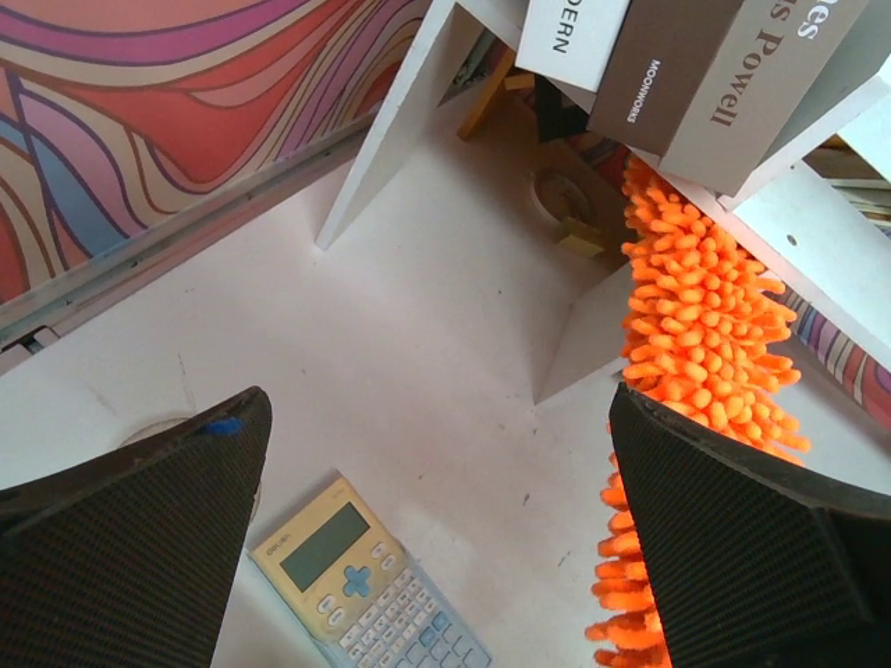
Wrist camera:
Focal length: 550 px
Query: Need the left-right offset of the bookshelf at x=787, y=215 wrt the fingertips. I need it in millimetres. Just the number. Use signs: + is left.
Result: -220
Query: Would you say the calculator is left or right of the gripper?
Result: left
Query: Is the bookshelf at x=787, y=215 still farther away than 410 millimetres along the line the tool tip is pointing? Answer yes or no.
Result: No
Query: How far forward along the gripper's axis does the calculator sit relative to the gripper's fingertips, in millimetres? Just the number.
Result: 10
